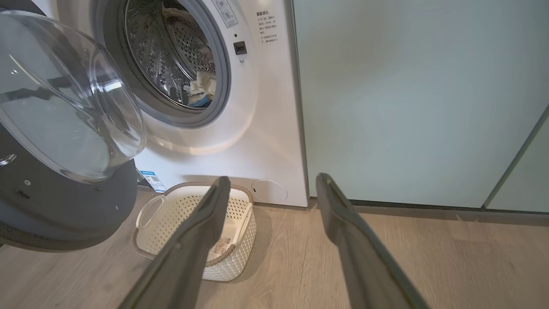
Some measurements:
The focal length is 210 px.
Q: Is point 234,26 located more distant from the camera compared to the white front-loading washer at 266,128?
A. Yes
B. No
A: B.
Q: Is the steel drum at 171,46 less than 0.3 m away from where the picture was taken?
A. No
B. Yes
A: A.
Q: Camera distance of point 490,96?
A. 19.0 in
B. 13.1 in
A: B.
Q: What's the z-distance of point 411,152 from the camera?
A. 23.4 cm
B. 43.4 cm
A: B.
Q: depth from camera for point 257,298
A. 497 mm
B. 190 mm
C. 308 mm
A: A.
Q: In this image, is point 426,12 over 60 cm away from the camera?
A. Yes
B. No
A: B.
